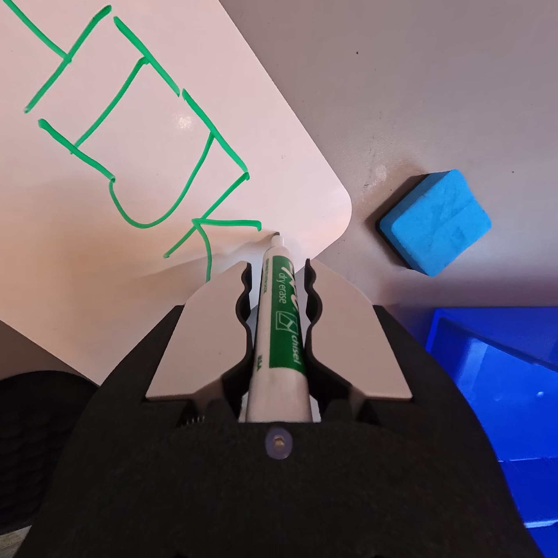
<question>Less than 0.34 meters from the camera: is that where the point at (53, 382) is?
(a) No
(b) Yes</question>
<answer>b</answer>
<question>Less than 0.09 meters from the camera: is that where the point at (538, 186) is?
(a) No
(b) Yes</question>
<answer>a</answer>
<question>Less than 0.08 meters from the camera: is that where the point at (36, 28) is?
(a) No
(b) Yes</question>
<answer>a</answer>
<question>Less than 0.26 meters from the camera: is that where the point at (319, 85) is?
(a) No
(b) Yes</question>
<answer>b</answer>
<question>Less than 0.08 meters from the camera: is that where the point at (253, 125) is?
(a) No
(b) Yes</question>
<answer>a</answer>
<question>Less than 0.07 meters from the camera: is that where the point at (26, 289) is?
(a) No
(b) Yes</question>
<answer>a</answer>
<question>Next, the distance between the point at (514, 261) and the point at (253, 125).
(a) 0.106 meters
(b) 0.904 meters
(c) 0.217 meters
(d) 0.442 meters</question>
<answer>c</answer>
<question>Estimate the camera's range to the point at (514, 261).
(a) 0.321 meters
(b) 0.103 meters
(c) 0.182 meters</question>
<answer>c</answer>
